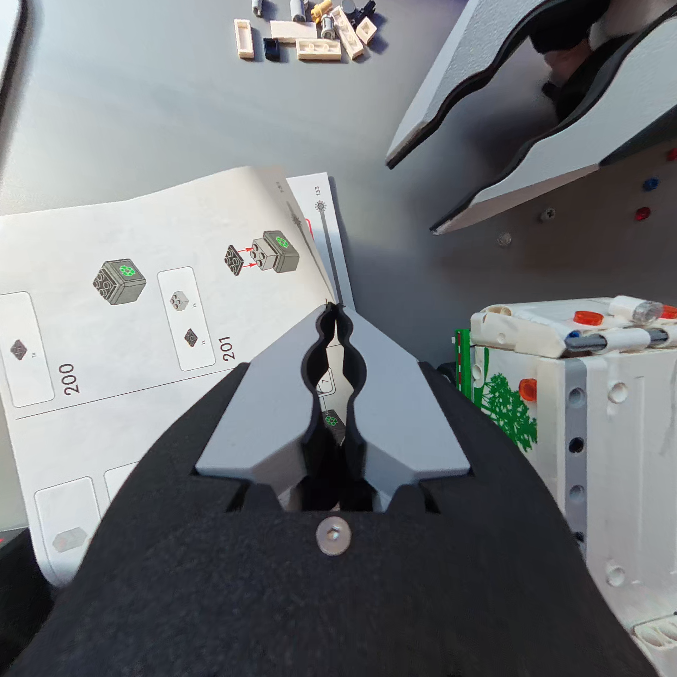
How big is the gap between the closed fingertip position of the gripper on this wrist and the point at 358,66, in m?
0.14

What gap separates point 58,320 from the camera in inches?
5.53

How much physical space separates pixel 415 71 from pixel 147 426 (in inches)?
9.70

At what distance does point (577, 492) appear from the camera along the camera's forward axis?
9.2 cm

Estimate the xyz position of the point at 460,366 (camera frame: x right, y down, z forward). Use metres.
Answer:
(0.060, 0.014, 0.140)

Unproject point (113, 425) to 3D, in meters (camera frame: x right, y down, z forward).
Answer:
(-0.114, 0.044, 0.144)

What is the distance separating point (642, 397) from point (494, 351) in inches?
1.77

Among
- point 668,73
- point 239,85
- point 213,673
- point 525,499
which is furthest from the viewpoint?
point 239,85

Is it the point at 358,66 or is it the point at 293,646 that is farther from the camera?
the point at 358,66

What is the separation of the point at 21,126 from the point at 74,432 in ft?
0.49

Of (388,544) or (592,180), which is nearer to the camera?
(388,544)

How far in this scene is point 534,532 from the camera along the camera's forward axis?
0.177 feet

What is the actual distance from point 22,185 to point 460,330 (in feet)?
0.73

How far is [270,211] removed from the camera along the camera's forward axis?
0.16 meters

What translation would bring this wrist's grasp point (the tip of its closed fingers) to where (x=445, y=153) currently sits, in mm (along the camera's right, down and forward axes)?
(64, -97, 18)

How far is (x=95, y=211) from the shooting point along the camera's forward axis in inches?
5.61

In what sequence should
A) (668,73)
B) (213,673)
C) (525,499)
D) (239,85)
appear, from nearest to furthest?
(213,673) < (525,499) < (668,73) < (239,85)

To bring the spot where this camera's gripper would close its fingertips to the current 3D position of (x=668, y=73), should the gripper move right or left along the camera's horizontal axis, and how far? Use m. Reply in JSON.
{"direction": "right", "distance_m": 0.108}

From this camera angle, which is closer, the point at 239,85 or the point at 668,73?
the point at 668,73

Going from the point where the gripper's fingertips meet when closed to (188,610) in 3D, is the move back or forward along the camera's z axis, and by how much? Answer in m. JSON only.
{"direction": "back", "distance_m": 0.111}

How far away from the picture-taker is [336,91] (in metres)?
0.16

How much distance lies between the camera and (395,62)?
16.2 cm

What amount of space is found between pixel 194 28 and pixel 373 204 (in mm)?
126

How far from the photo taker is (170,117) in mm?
146

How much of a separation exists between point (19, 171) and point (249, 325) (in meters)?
0.13

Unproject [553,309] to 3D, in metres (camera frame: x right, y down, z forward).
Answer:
(0.088, -0.012, 0.116)

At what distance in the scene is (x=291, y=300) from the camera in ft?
0.52
